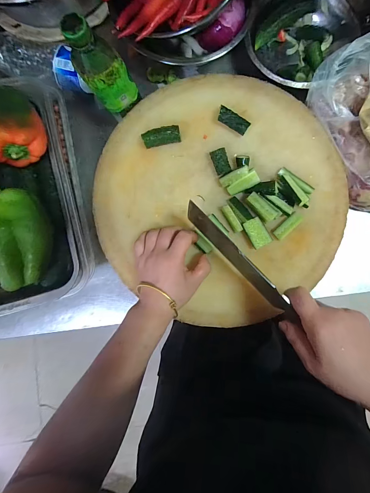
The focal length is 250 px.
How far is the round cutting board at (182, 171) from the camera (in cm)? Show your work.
Opposite edges: (93, 200), (348, 200)
Physical span: about 41.8 cm
Apparent span = 348 - 93 = 255 px
Depth = focal length * physical span / apparent span = 250 * 41.8 / 255 = 41.0 cm
